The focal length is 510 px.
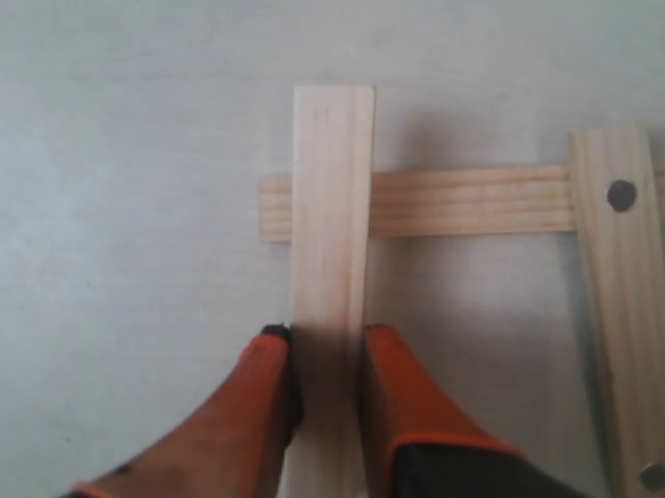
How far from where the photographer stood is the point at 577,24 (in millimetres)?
141

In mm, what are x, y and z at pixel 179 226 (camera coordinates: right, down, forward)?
(-42, 0, 143)

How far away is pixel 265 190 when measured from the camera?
0.432 feet

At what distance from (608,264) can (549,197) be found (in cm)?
2.1

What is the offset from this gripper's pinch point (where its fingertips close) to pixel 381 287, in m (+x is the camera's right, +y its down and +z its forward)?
(0.014, -0.015, 0.020)

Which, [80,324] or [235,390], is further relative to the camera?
[80,324]

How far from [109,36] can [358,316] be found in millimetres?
106

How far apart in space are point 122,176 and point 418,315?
0.298ft

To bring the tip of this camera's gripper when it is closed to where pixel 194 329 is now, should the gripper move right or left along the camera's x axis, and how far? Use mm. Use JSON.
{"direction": "left", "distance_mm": 37}

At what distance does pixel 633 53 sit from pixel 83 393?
178 mm

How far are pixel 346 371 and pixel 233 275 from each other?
6.0 centimetres

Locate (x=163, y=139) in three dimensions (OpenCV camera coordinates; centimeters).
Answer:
(-4.7, -2.5, 14.4)

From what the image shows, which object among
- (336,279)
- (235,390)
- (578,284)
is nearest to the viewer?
(235,390)

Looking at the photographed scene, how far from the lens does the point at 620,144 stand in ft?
0.410

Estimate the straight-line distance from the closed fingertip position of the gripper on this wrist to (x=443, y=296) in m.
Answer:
0.039

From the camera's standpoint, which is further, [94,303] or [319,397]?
[94,303]

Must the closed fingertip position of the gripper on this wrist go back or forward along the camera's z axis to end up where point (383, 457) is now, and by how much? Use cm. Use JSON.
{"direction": "back", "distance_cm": 5.2}

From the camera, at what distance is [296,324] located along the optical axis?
4.26 inches

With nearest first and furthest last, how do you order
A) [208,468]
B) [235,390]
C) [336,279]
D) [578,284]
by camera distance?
[208,468]
[235,390]
[336,279]
[578,284]

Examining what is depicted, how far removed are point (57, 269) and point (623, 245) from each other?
0.149 metres

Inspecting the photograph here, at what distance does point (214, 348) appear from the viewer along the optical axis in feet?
0.469

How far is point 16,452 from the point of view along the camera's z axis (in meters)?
0.145

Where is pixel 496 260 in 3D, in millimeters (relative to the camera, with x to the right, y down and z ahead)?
(45, 9, 140)

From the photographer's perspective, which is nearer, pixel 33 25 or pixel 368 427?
pixel 368 427

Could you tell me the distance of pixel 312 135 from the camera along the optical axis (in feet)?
0.341

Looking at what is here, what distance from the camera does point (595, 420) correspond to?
13.9 cm

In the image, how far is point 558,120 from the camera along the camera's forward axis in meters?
0.140
